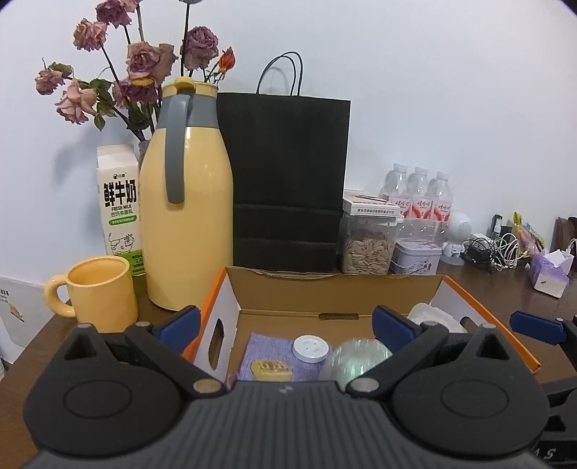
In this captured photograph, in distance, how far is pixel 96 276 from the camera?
313 mm

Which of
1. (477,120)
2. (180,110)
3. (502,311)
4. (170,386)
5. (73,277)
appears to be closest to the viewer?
(170,386)

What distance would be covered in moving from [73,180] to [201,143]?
1.544ft

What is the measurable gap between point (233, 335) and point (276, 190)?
0.858 ft

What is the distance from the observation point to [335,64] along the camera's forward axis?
0.49 m

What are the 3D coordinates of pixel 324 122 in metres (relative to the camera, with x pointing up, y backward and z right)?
(0.205, -0.428, 0.064)

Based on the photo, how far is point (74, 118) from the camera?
276 mm

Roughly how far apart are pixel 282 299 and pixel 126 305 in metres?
0.21

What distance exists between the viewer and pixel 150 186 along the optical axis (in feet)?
0.99

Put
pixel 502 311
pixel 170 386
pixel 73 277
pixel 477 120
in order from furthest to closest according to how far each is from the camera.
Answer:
pixel 477 120, pixel 502 311, pixel 73 277, pixel 170 386

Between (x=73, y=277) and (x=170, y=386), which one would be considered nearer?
(x=170, y=386)

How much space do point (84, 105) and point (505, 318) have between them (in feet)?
2.60

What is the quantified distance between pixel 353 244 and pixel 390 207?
100mm

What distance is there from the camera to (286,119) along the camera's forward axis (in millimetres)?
431

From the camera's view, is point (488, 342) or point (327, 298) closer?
point (488, 342)

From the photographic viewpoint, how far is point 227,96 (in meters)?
0.41

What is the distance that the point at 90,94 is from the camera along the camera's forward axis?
0.28m

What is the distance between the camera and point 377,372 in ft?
0.21

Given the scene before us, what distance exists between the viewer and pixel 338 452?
38 mm

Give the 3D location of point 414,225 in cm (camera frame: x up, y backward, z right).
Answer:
(3.8, -57.6, 29.5)

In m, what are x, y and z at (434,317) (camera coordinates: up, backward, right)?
(-0.084, -0.259, 0.164)

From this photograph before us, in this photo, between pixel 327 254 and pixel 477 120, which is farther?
pixel 477 120

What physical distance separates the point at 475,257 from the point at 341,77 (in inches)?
22.73
